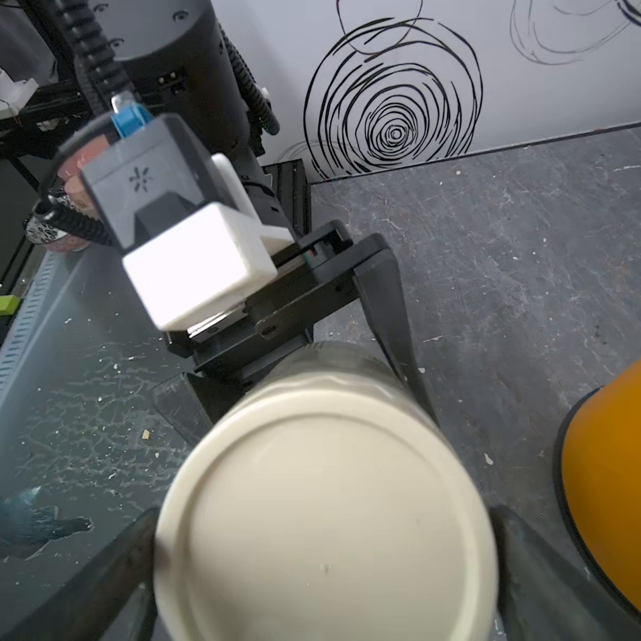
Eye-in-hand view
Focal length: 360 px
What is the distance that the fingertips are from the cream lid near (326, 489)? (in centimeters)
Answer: 2.2 centimeters.
